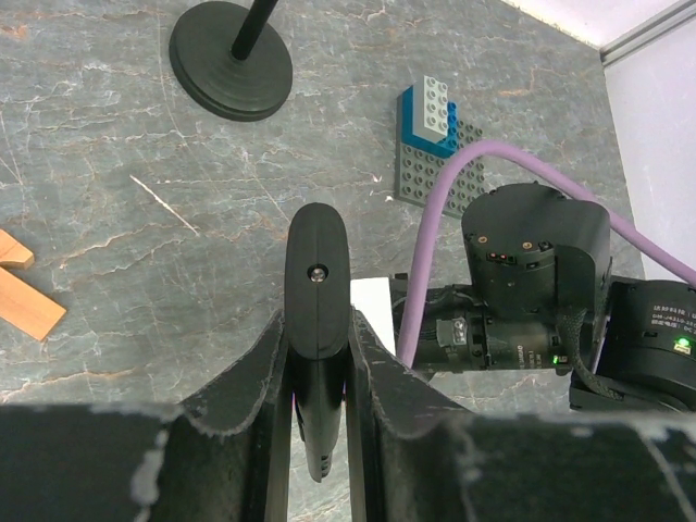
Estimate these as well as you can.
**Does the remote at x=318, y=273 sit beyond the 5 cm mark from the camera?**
yes

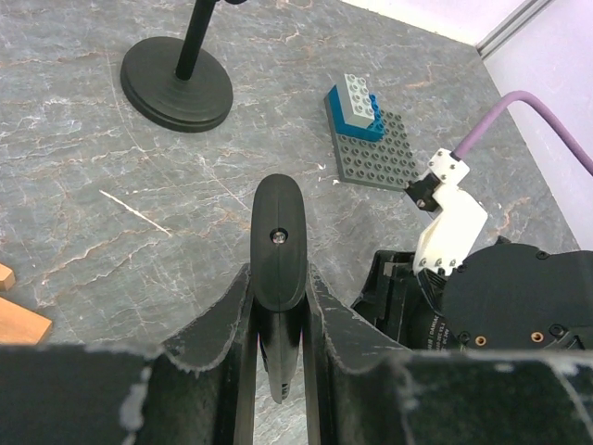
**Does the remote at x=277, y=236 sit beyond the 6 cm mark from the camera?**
yes

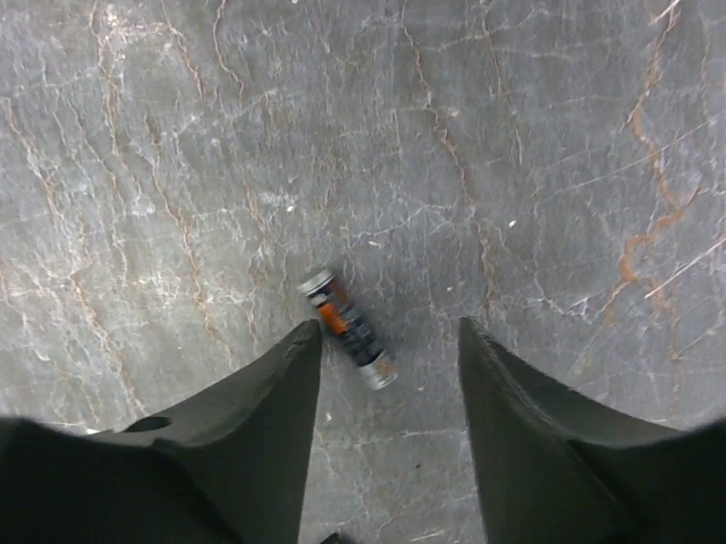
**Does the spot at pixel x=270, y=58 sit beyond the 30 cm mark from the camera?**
no

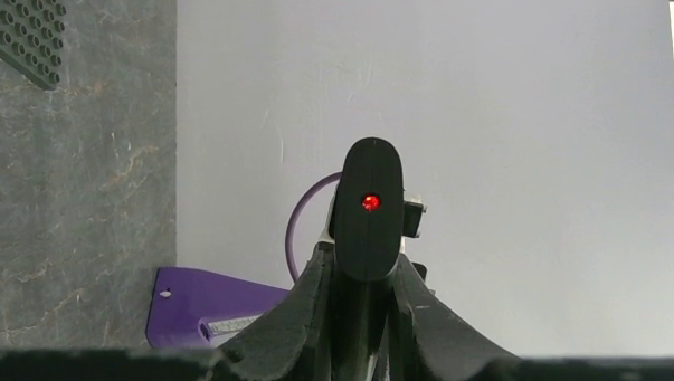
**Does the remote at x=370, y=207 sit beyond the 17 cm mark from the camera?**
no

